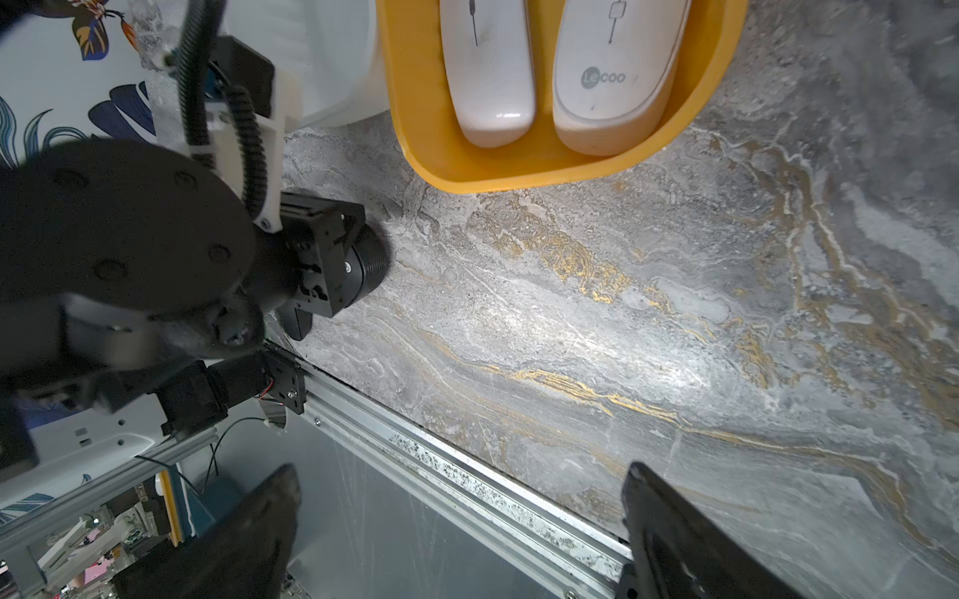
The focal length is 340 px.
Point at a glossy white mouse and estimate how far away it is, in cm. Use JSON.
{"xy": [484, 30], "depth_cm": 19.0}
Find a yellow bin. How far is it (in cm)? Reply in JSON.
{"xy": [461, 167], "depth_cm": 21.0}
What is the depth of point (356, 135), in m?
0.30
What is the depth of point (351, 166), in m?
0.32
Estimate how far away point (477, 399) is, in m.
0.30
